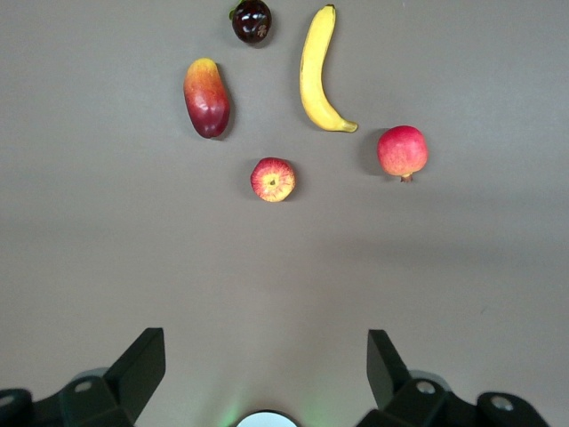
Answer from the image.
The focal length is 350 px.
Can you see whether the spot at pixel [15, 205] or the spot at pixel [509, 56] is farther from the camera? The spot at pixel [15, 205]
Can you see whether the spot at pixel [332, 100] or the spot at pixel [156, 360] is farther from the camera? The spot at pixel [332, 100]
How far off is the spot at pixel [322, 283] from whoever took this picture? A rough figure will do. 639mm
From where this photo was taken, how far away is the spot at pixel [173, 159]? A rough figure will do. 607mm
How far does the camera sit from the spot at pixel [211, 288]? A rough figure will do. 657mm
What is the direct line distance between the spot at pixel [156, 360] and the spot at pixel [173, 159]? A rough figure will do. 512mm
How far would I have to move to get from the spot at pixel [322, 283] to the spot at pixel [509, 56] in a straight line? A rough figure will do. 482mm
